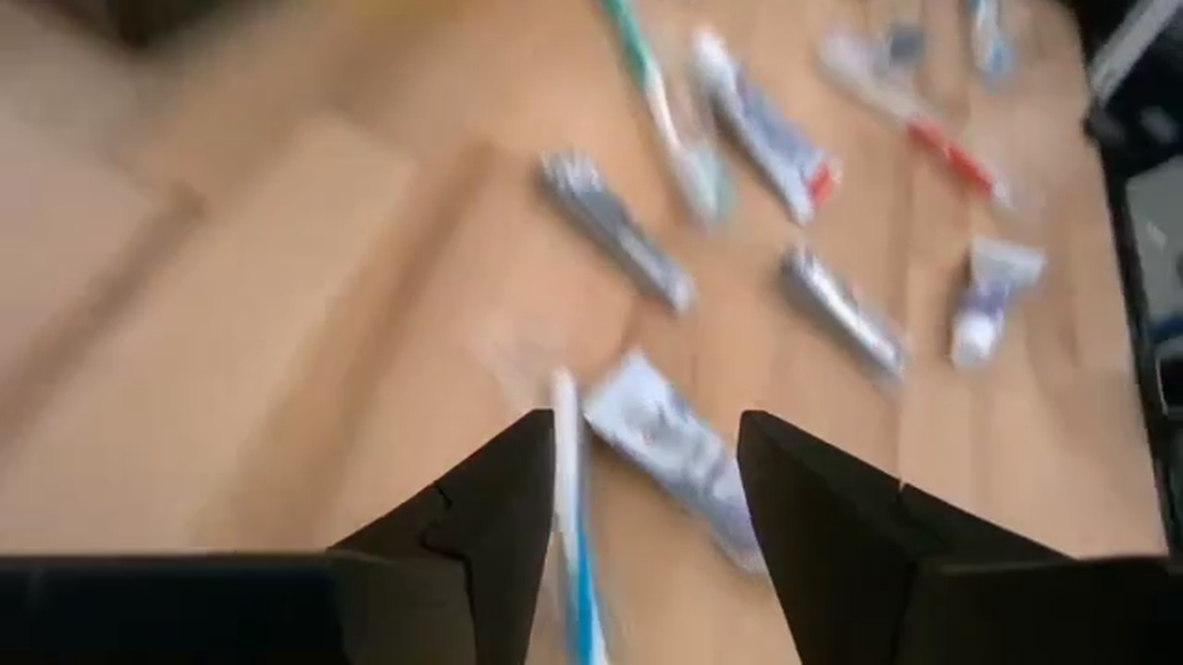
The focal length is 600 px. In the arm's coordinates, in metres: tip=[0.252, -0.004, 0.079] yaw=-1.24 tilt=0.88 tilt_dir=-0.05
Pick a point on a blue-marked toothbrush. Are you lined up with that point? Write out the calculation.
Blue-marked toothbrush: pixel (573, 534)
Where the gripper would land if lowered straight down: (510, 517)
Error right in the picture ≈ 0.018 m
Error up in the picture ≈ -0.005 m
Picture right, in the arm's axes = (cos(yaw), sin(yaw)) = (cos(-1.24), sin(-1.24)) = (0.325, -0.946)
Picture up, in the arm's axes = (-sin(yaw), cos(yaw)) = (0.946, 0.325)
Move = error right · picture right + error up · picture up = 0.018 · (0.325, -0.946) + (-0.005) · (0.946, 0.325) = (0.001, -0.019) m
Goal = tip + move = (0.252, -0.004) + (0.001, -0.019) = (0.253, -0.023) m
Length of the move = √(0.001² + (-0.019)²) = 0.019 m
Lined up (within 0.02 m)? 0.019 < 0.02, so yes
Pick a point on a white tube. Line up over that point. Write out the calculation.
White tube: pixel (664, 444)
Where the gripper would land if lowered straight down: (510, 517)
Error right in the picture ≈ 0.048 m
Error up in the picture ≈ 0.025 m
Picture right, in the arm's axes = (cos(yaw), sin(yaw)) = (cos(-1.24), sin(-1.24)) = (0.325, -0.946)
Picture up, in the arm's axes = (-sin(yaw), cos(yaw)) = (0.946, 0.325)
Move = error right · picture right + error up · picture up = 0.048 · (0.325, -0.946) + 0.025 · (0.946, 0.325) = (0.039, -0.037) m
Goal = tip + move = (0.252, -0.004) + (0.039, -0.037) = (0.291, -0.041) m
Length of the move = √(0.039² + (-0.037)²) = 0.054 m
Lined up before moving (within 0.02 m)? 0.054 ≥ 0.02, so no
